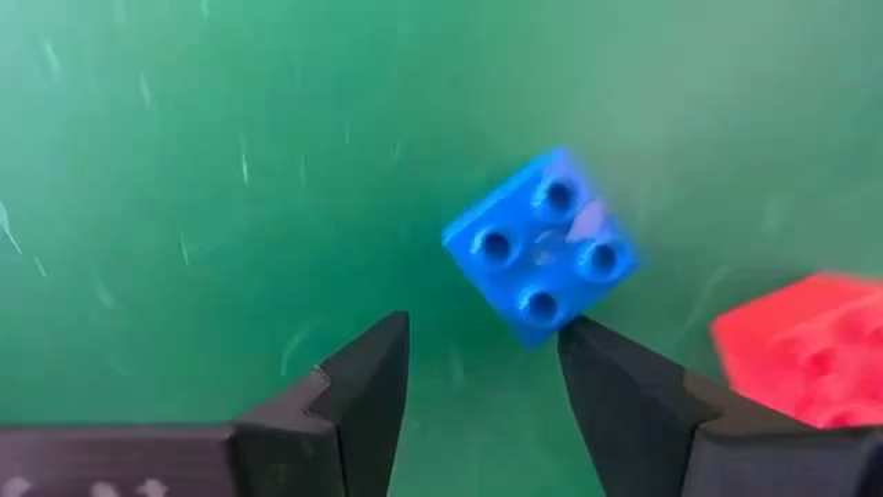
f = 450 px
Sideways adjustment for the red block near <798, 340>, in millimeters? Return JSON. Count right as positive.
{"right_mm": 74}
My fingers need to get to the blue block near <538, 246>. Left or right, up or down, forward or back, by how much each, in millimeters? Return JSON. Positive means right and up and forward.
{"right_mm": 10, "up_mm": 24, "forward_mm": -6}
